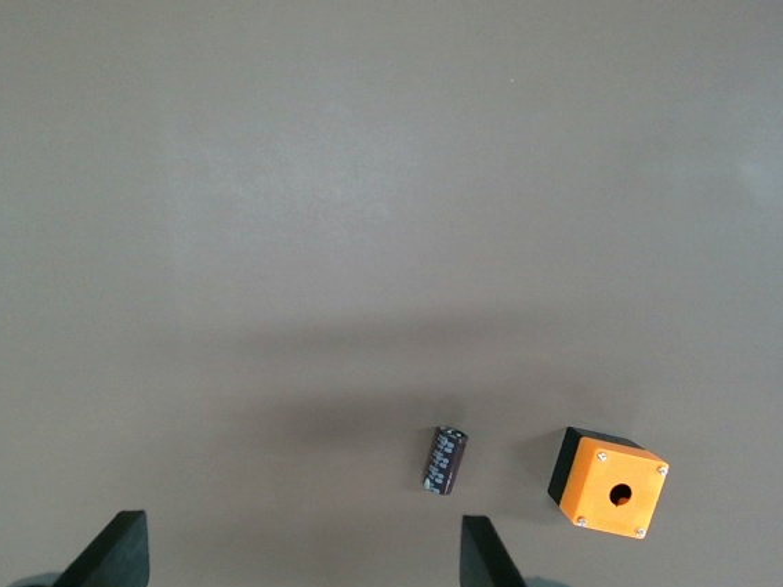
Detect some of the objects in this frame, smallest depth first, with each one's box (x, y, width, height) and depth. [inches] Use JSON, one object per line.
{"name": "orange and black box", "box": [548, 427, 120, 112], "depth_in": 19.3}
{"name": "black cylindrical capacitor", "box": [423, 425, 45, 69], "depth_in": 20.7}

